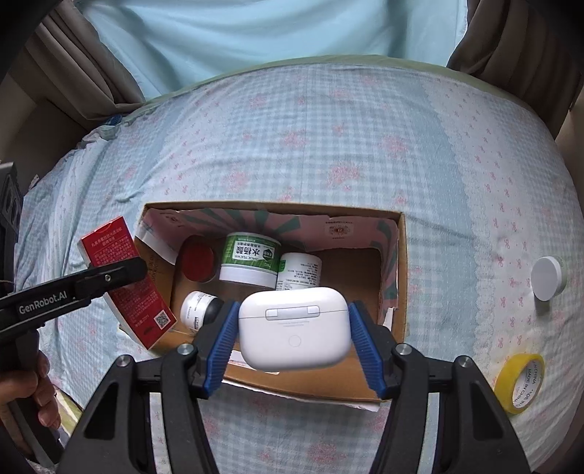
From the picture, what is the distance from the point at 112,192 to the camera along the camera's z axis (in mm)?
429

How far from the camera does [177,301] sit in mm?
293

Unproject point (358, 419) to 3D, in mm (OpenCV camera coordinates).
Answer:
(82, 212, 208)

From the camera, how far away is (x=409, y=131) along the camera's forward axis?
0.30 metres

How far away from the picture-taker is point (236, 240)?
0.24m

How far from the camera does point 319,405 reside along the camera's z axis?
22.4cm

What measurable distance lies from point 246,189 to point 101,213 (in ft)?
1.44

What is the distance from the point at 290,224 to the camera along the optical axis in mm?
225

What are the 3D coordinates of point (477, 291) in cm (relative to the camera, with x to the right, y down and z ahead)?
(24.9, 5.8, 22.1)

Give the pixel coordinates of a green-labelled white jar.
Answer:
(252, 261)

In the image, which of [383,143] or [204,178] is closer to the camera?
[383,143]

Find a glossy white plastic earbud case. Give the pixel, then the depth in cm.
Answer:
(294, 328), 10.1 cm

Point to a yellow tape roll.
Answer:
(520, 383)

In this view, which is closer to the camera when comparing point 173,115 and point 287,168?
point 287,168

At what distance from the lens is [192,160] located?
37.7 cm

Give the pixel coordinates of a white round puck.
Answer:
(548,279)

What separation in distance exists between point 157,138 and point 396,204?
1.788 feet

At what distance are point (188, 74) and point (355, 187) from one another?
2.901ft

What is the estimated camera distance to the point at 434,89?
0.31m

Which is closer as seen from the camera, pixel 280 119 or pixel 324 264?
pixel 324 264

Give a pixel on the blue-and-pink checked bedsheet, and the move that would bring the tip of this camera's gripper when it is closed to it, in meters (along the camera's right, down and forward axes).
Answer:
(329, 146), offset (0.056, -0.194, 0.190)

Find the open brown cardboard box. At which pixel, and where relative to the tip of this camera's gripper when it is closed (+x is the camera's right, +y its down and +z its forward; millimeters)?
(400, 277), offset (86, -13, 35)

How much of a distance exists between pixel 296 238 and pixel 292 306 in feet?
0.50
